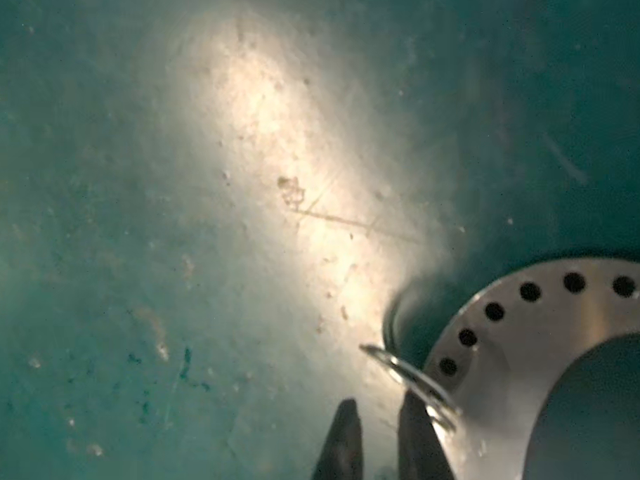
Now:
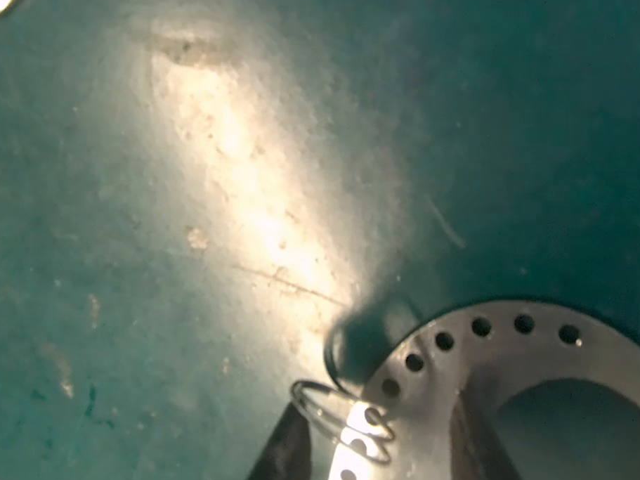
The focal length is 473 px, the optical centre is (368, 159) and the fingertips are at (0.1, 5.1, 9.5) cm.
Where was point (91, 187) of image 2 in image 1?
[184, 146]
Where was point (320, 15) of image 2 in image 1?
out of view
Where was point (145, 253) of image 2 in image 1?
[238, 209]
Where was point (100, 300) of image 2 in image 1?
[194, 260]
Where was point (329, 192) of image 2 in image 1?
[431, 132]
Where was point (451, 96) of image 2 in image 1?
[569, 16]
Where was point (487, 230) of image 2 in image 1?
[614, 162]
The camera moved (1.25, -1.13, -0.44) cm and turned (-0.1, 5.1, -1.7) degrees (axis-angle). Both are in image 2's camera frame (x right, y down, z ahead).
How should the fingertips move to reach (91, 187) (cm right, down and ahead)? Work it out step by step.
Same point in image 1: (184, 146)
Lens distortion: small
Without the rotation = (184, 146) rotated by (0.1, -5.1, 1.7) degrees = (134, 138)
Shift in y = 138 − 187 = -49 px
Pixels from centre = 138 − 159 = -21 px
Depth = (focal length × move down − pixels from centre × move ahead) / shift = (473 × (-1.13) − (-21) × (-0.44)) / (-49) = (-534.49 − 9.24) / (-49) = -543.73 / (-49) = 11.1 cm
Right of the camera = (x − centre x) × depth / focal length = (91 − 368) × 11.1 / 473 = -6.5 cm
Down from the camera = (y − centre y) × depth / focal length = (187 − 159) × 11.1 / 473 = 0.7 cm
From the fingertips = (right, down, depth) − fingertips = (-6.5, 0.7, 11.1) − (0.1, 5.1, 9.5) = (-6.6, -4.4, 1.6) cm
If I closed now, would that point be between the fingertips? no
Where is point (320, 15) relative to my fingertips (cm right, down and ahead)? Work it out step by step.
Same point in image 1: out of view, so can't triangulate
Estimated depth ≈ 9.4 cm
Right of the camera ≈ -1.0 cm
Down from the camera ≈ -2.7 cm
From the fingertips = (right, down, depth) − fingertips = (-1.0, -2.7, 9.4) − (0.1, 5.1, 9.5) = (-1.1, -7.8, -0.1) cm
If I closed now, would that point be between the fingertips? no
